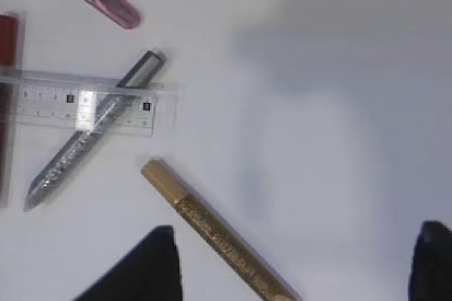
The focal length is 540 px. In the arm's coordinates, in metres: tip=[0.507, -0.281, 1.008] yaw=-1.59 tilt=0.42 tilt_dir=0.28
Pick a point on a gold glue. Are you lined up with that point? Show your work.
Gold glue: at (218, 241)
Spot straight below the gripper: (331, 157)
Offset right in the image ≈ -0.069 m
Offset up in the image ≈ -0.051 m
Image right, in the arm's axes = (cos(yaw), sin(yaw)) = (cos(-1.59), sin(-1.59)) = (-0.019, -1.000)
Image up, in the arm's axes = (-sin(yaw), cos(yaw)) = (1.000, -0.019)
Move = offset right × image right + offset up × image up = -0.069 × (-0.019, -1.000) + (-0.051) × (1.000, -0.019) = (-0.050, 0.070) m
New position = tip + move = (0.507, -0.281) + (-0.050, 0.070) = (0.457, -0.211) m
Distance to move = √((-0.050)² + 0.070²) = 0.086 m
Lined up (within 0.02 m)? 0.086 ≥ 0.02, so no
